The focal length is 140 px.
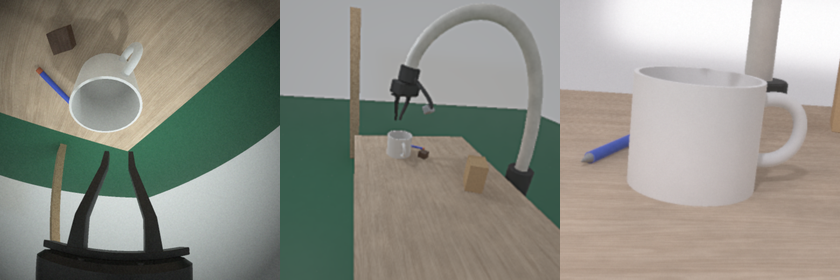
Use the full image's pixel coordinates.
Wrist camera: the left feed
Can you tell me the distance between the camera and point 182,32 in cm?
14.8

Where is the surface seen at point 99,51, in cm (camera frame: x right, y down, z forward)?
(-5.4, -12.5, 15.8)

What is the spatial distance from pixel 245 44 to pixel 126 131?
320 mm

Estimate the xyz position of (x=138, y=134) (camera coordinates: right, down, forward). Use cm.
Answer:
(-0.4, -1.2, 33.3)

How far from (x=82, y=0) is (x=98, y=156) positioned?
222.9 centimetres

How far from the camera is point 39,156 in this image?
1.942 m

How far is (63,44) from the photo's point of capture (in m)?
0.117

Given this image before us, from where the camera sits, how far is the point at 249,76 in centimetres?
122.5

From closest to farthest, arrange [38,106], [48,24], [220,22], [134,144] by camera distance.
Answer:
[48,24]
[220,22]
[38,106]
[134,144]

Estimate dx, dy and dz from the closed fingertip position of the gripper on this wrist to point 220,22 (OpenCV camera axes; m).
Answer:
(0.150, -0.192, -0.002)

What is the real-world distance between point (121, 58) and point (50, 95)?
0.142 metres

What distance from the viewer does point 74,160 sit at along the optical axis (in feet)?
7.242

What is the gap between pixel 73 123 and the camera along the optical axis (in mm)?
265

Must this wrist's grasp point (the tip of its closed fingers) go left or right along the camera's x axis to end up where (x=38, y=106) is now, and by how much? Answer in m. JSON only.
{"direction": "left", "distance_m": 0.174}

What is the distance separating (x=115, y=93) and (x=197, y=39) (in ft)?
0.538

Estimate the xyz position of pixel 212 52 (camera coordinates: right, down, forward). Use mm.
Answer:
(125, -145, 177)

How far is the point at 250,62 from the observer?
3.449ft

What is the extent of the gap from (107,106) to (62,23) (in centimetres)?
15.1

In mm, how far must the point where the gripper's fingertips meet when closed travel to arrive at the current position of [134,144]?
233

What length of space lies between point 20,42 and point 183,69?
0.860 feet

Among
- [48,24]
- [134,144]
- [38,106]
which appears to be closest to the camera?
[48,24]

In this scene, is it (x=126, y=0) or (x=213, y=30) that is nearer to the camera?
(x=126, y=0)

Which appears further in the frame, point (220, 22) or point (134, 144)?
point (134, 144)

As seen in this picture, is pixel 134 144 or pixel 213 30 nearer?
pixel 213 30

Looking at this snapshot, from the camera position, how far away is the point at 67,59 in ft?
0.509

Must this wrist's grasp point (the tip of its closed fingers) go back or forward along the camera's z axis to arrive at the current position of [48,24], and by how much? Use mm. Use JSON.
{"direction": "back", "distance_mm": 28}

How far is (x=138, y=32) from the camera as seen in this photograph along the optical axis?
14.5 cm
